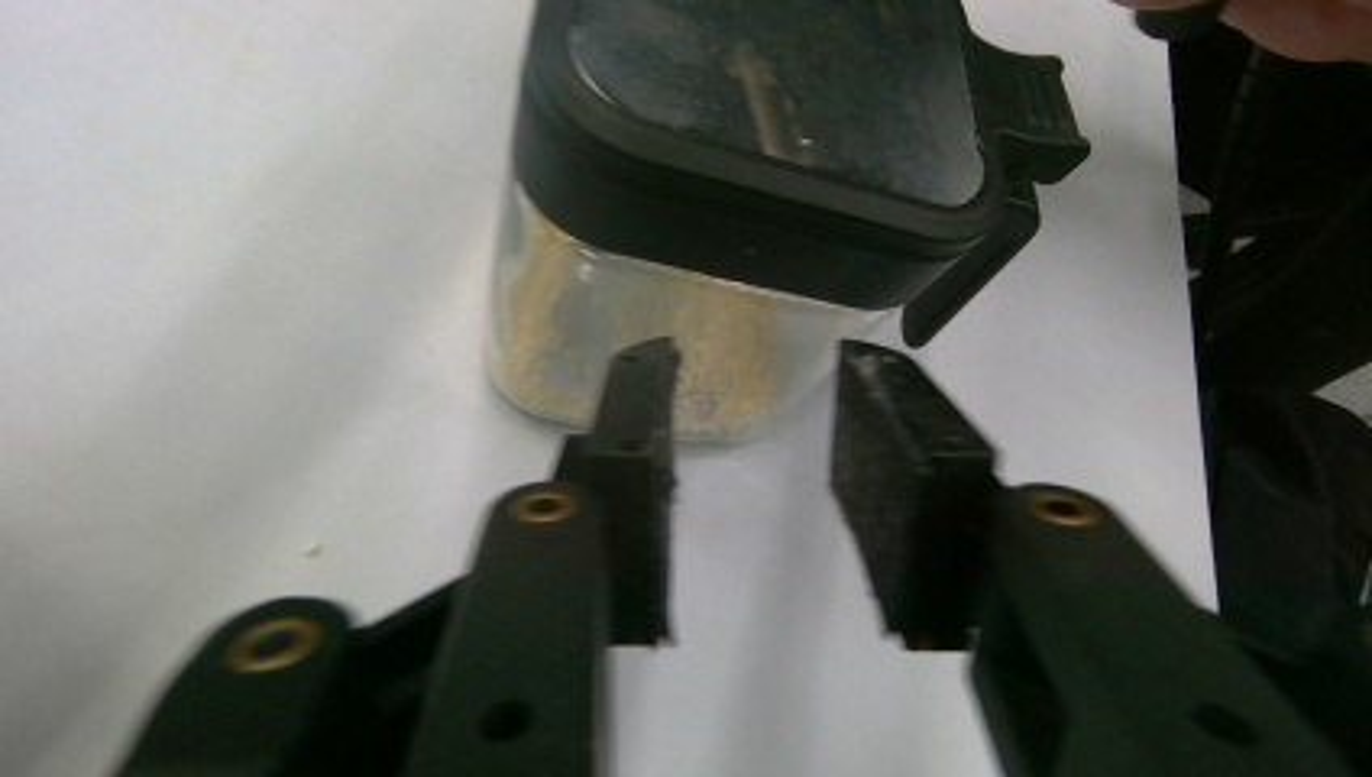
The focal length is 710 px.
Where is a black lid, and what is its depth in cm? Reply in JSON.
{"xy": [755, 150], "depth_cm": 9.8}
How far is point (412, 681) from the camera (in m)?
0.066
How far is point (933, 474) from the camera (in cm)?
7.8
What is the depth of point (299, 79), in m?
0.182
